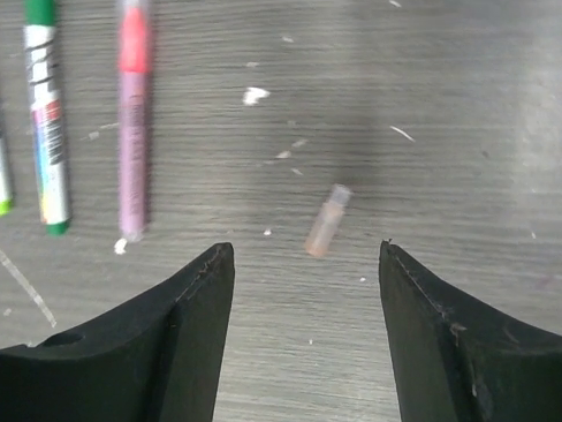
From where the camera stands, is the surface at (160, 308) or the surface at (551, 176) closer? The surface at (160, 308).
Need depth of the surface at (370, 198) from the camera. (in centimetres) 19.7 cm.
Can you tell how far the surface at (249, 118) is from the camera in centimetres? 19.8 cm.
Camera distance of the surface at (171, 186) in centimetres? 21.9 cm.
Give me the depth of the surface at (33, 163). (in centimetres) 23.3 cm.
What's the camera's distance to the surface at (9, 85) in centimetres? 22.2 cm.
